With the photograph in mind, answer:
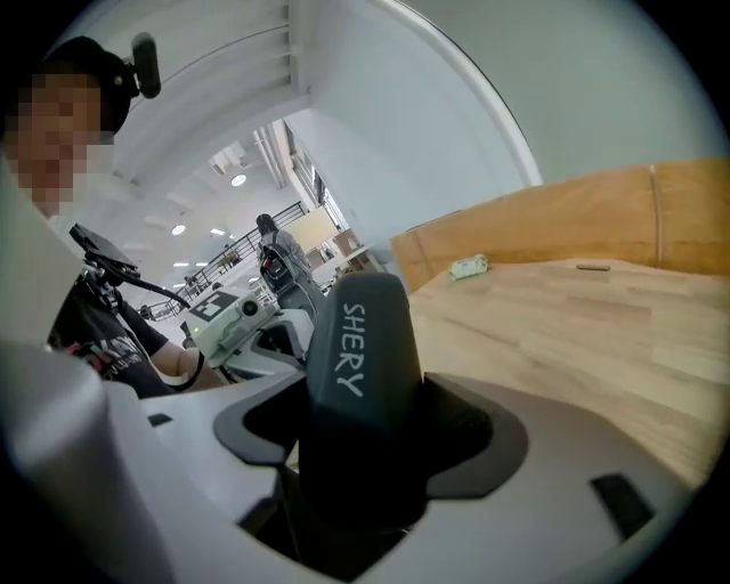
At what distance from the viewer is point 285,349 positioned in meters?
0.17

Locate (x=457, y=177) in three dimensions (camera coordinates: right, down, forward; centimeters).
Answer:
(44.2, -51.5, 66.8)

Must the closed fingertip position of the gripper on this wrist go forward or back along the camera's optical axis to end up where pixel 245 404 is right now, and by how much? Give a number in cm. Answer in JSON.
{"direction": "back", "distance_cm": 5.0}

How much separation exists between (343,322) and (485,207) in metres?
0.81

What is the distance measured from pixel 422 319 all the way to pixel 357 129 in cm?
139.9

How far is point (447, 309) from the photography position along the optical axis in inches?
23.20

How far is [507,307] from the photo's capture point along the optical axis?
1.386 ft

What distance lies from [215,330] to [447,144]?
3.225 feet

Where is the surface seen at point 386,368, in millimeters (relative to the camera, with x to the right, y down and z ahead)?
(13, 49, 95)

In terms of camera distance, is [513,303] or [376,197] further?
[376,197]

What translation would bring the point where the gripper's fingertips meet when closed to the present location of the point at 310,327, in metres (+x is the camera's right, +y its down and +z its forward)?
(-0.045, -0.013, 0.054)

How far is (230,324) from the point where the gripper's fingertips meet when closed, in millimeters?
159

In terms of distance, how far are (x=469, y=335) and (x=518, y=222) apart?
19.00 inches

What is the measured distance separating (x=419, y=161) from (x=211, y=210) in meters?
6.06

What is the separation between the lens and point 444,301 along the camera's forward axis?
64.7 centimetres

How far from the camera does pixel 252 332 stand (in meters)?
0.17

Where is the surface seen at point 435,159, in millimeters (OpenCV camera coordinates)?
(356, -640, 708)

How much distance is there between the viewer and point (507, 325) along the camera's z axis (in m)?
0.37

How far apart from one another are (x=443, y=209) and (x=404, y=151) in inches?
16.32

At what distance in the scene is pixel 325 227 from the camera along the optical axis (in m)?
3.12

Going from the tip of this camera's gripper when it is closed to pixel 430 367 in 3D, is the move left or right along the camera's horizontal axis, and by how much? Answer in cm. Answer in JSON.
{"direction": "right", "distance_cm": 18.1}

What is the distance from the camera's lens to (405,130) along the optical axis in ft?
2.38

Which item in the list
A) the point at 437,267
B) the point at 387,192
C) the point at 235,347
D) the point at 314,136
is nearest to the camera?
the point at 235,347

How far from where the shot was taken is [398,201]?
3.924 feet

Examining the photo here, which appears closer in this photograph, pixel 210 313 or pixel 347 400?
pixel 347 400

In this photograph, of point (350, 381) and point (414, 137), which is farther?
point (414, 137)

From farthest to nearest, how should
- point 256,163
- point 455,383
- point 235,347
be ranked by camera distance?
1. point 256,163
2. point 235,347
3. point 455,383
